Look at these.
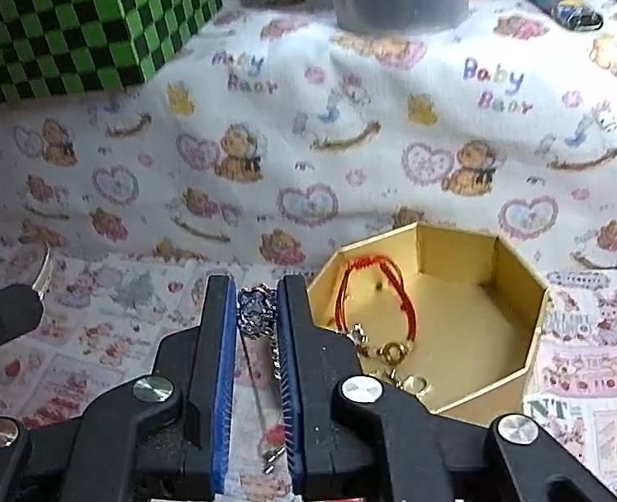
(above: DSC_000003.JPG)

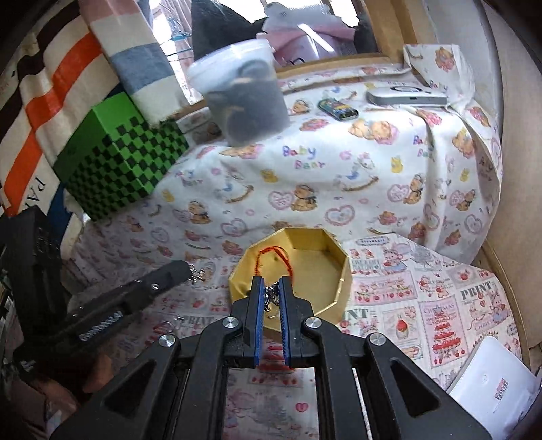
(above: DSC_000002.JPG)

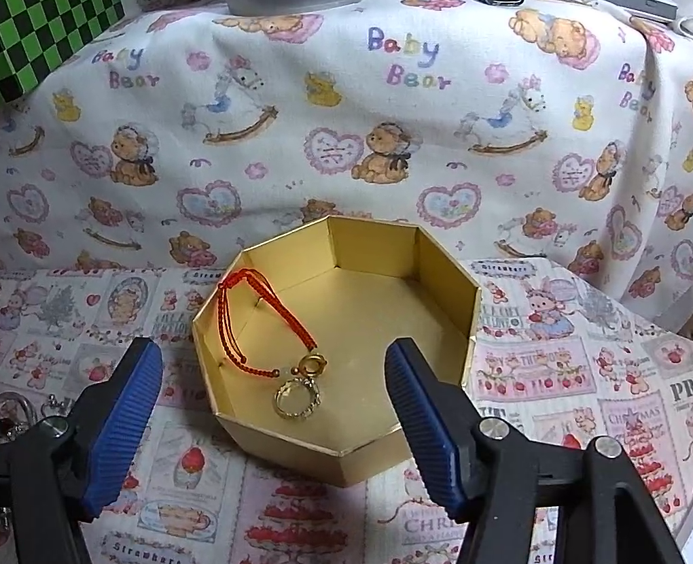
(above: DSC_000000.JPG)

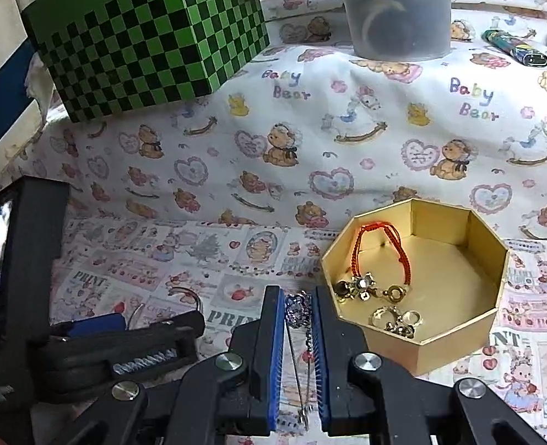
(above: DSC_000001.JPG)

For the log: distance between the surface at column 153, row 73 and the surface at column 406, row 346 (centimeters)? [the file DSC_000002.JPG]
39.9 centimeters

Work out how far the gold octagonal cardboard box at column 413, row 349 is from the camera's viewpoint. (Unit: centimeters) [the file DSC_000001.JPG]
15.9 centimeters

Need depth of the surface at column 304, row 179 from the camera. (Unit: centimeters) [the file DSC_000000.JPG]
20.5 centimeters

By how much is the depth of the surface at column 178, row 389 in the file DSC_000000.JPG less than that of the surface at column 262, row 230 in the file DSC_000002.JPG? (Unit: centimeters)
6.8 centimeters

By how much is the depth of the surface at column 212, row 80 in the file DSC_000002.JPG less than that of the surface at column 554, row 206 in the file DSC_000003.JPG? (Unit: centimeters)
11.4 centimeters

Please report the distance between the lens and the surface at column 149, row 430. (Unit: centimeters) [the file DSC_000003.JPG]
7.7 centimeters

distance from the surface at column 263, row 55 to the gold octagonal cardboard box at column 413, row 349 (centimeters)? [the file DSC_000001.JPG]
26.2 centimeters

